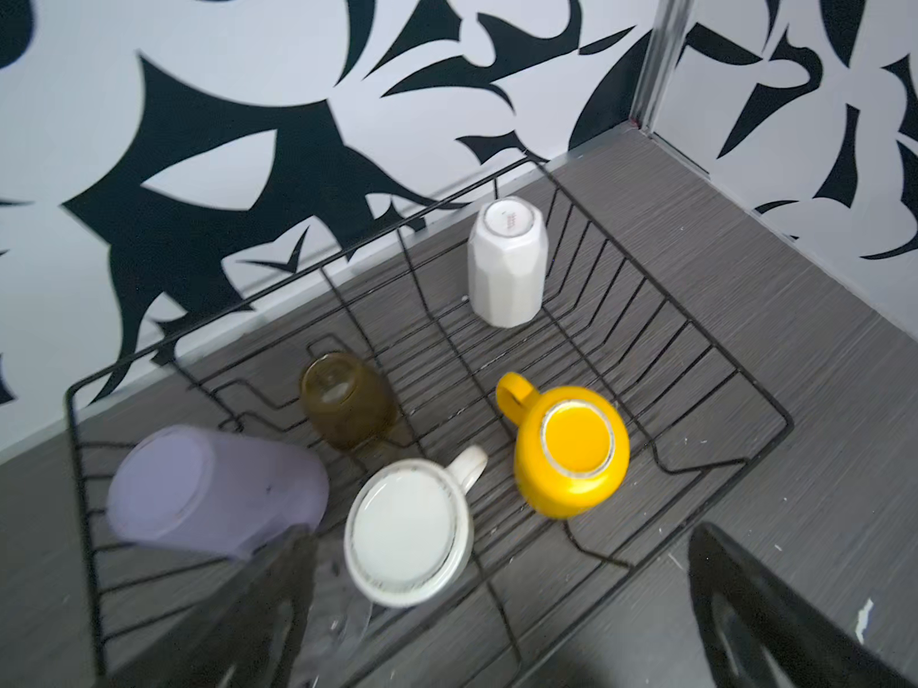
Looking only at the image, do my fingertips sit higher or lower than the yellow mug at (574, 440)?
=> Lower.
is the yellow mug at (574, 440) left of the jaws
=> No.
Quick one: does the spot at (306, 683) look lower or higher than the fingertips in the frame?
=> Lower.
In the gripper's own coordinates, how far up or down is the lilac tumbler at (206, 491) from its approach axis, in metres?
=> 0.093 m down.
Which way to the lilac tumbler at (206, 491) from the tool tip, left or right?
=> Left.
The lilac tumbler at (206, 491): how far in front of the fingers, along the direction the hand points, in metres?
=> 0.102 m.
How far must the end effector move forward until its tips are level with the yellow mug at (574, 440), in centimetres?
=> 14.3 cm.
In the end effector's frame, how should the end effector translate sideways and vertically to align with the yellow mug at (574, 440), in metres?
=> 0.055 m right, then 0.096 m down.
